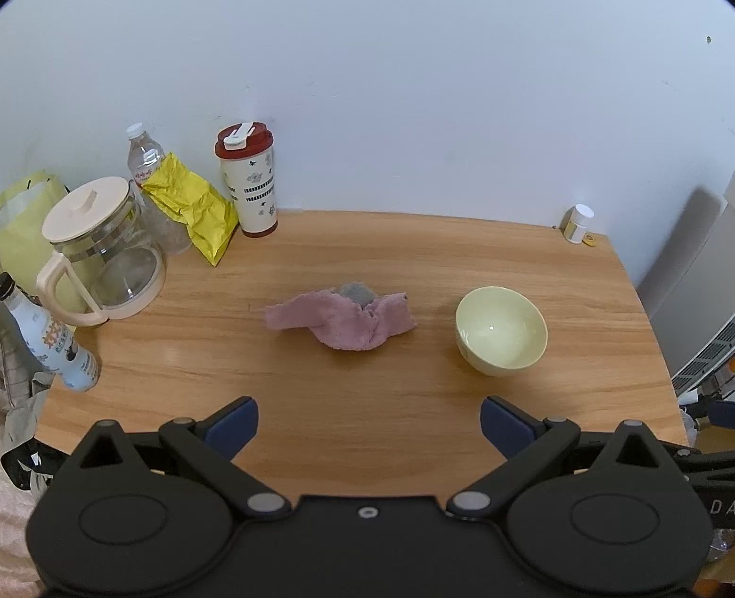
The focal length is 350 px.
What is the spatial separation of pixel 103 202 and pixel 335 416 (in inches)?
16.60

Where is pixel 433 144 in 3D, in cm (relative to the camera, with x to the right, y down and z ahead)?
(10.1, -24.0, 50.2)

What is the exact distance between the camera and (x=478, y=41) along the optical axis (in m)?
0.366

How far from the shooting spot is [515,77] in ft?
1.303

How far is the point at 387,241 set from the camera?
558 mm

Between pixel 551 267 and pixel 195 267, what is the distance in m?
0.586

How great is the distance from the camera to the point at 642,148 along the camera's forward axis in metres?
0.433

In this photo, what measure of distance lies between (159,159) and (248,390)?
38.8 cm

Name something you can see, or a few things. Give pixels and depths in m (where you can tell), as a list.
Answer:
- drink bottle (50, 338)
- red-lidded tumbler (249, 179): 0.476 m
- yellow bag (196, 207): 0.478 m
- small white pill bottle (580, 224): 0.542 m
- wooden table (370, 415): 0.378 m
- pale yellow bowl (501, 329): 0.420 m

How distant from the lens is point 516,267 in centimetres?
53.2

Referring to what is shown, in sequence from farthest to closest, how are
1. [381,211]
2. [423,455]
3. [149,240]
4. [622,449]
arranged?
1. [381,211]
2. [149,240]
3. [423,455]
4. [622,449]

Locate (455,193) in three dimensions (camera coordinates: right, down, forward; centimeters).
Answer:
(14.9, -18.0, 56.8)

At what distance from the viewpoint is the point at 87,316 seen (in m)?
0.414

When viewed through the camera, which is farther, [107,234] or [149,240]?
[149,240]

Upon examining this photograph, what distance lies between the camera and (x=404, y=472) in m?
0.336

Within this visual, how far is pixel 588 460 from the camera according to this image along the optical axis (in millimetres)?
78

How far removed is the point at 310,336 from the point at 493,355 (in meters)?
0.230

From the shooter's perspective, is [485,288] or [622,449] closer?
[622,449]
